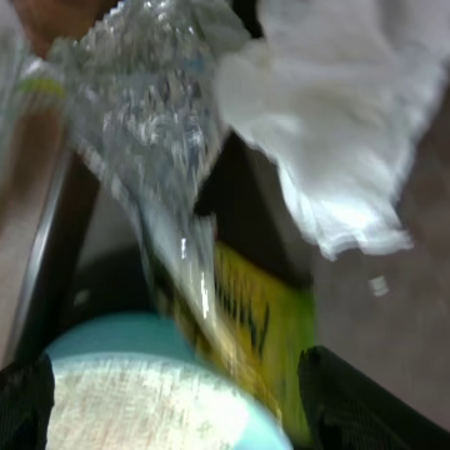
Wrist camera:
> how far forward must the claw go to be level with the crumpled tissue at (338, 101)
58 millimeters.
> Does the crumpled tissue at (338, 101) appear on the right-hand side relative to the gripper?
Yes
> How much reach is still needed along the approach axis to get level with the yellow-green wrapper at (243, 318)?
Approx. 30 millimeters.
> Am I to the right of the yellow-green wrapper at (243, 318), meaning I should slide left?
No
